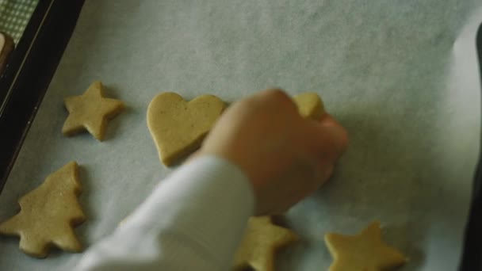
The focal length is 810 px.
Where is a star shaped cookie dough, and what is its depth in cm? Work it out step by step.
Location: (90, 112)
Opposite edges: (62, 130), (115, 99)
Size in pixels = √((115 - 62)² + (130 - 99)²) = 61 px
Real size ≈ 4.6 cm
Distance from the camera = focal length × real size / size in pixels = 810 × 4.6 / 61 = 61.1 cm
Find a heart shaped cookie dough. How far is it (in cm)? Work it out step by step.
Location: (181, 124)
Opposite edges: (155, 143), (216, 97)
Size in pixels = √((216 - 155)² + (143 - 97)²) = 76 px
Real size ≈ 5.5 cm
Distance from the camera = focal length × real size / size in pixels = 810 × 5.5 / 76 = 58.6 cm
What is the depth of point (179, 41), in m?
0.63
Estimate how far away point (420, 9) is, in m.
0.57
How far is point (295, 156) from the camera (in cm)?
45.7
